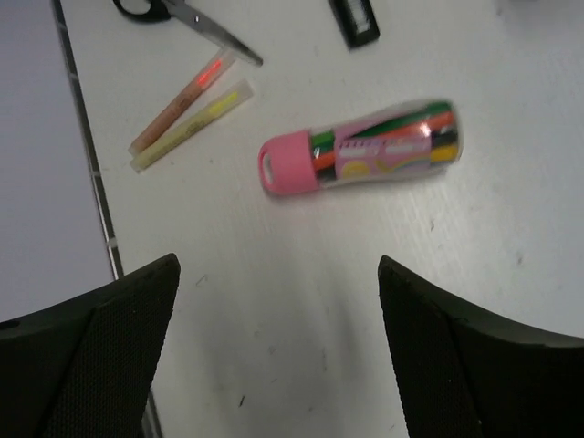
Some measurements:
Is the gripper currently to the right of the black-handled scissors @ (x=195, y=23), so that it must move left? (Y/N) Y
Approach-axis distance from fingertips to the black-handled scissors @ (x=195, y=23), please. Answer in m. Something like 0.240 m.
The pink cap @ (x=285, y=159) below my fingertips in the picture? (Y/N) N.
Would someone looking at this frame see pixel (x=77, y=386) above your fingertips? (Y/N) N.
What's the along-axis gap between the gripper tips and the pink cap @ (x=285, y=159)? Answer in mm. About 103 mm along the axis.
